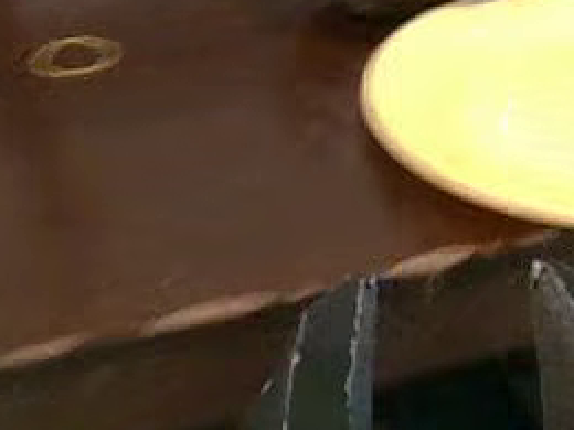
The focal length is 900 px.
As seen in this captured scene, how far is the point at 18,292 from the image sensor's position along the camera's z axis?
0.332 meters

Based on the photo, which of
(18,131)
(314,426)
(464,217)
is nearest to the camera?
(314,426)

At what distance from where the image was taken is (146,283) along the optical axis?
1.080 ft

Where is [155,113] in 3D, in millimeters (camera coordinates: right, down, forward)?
(-60, -48, 428)

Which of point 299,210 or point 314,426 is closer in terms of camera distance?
point 314,426

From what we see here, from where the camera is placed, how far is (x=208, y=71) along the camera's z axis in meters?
0.456

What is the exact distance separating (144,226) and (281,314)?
75mm

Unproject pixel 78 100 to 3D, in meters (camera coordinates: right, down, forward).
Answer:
(-0.099, -0.056, 0.445)

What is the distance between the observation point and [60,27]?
1.693 feet

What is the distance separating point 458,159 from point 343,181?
0.047m

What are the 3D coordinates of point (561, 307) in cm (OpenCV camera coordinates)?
(3.0, 1.0, 9.8)

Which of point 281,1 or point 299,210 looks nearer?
point 299,210

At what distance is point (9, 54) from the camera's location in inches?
19.48

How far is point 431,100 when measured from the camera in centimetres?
39.6

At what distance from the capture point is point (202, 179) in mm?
381

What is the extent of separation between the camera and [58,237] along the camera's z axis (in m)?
0.357

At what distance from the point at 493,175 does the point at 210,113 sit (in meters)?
0.142

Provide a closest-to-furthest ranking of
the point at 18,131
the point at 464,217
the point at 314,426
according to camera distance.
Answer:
the point at 314,426 → the point at 464,217 → the point at 18,131

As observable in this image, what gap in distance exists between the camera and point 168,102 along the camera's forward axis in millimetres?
435

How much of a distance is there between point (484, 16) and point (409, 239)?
157mm

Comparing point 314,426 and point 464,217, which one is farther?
point 464,217

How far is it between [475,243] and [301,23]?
20.9 centimetres

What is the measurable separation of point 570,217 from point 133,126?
0.663 feet
